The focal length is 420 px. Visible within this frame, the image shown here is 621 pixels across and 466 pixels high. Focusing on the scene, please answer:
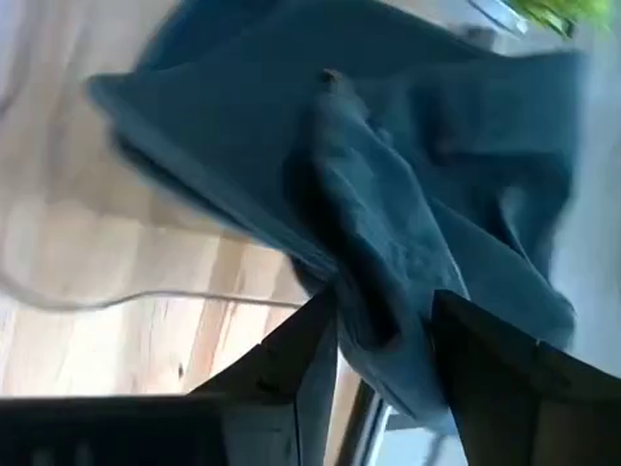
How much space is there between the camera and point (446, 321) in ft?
0.29

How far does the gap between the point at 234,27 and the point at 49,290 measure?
0.536 ft

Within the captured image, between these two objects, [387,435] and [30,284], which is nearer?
[30,284]

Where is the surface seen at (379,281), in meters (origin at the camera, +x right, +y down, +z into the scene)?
(0.018, 0.013, 0.108)

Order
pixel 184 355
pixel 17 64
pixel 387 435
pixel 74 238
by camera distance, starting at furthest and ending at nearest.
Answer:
pixel 387 435, pixel 184 355, pixel 74 238, pixel 17 64

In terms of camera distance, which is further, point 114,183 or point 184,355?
point 184,355

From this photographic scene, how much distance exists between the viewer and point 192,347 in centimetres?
26.8

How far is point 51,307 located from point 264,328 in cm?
12.2

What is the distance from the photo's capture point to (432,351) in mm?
99

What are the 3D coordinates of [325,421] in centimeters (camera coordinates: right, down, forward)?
(0.3, 3.8, 8.5)

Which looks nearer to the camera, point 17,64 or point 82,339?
point 17,64

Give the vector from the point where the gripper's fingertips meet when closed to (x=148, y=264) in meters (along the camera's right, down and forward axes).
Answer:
(-0.111, -0.001, 0.136)

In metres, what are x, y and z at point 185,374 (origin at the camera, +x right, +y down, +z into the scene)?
(-0.077, 0.089, 0.270)

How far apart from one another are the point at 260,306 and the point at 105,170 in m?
0.12

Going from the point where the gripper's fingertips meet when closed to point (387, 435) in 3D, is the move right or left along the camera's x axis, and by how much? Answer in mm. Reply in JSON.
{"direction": "right", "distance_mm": 43}

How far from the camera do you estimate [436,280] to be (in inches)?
4.59

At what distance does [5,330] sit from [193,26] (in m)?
0.18

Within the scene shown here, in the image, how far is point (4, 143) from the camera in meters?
0.20

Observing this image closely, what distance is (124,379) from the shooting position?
25.3 cm

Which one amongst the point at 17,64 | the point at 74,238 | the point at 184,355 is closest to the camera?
the point at 17,64

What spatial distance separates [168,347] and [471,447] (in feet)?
0.71

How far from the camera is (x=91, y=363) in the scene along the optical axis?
242 millimetres

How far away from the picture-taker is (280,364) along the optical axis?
67 mm

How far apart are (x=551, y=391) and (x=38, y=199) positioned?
23.1 centimetres

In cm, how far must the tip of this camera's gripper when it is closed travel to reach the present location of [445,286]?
2.0

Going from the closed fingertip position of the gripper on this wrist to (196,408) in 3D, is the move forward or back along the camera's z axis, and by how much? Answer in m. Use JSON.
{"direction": "back", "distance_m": 0.072}

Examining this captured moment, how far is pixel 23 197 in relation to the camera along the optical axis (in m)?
0.21
